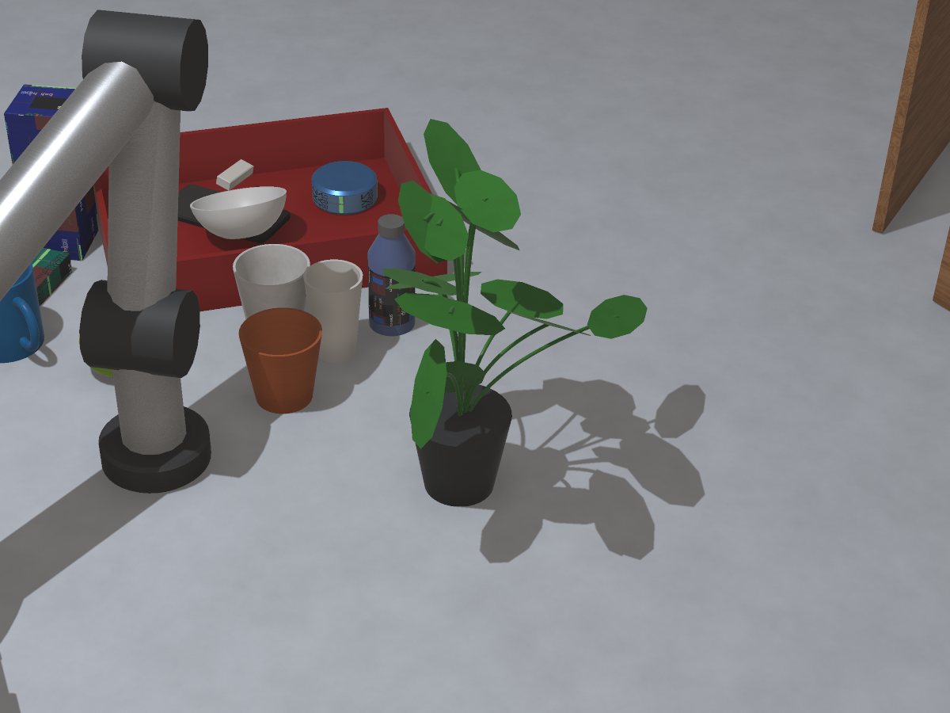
Input: How far is pixel (699,17) from where the picture was taken? Roughly is fine. Don't use digits.
Output: two hundred sixty-three centimetres
Input: Any idea how far the can located at (344,188) is from the cup located at (335,306)? Roughly is fine. Don't use digits.
Output: thirty-three centimetres
Input: Range to pixel (365,113)? Roughly is fine. Don't use digits.
Output: two hundred twenty centimetres
Input: How much farther into the scene does the block located at (234,174) lie than the cup located at (335,306)? Roughly is fine. Don't use digits.
Output: twenty-eight centimetres
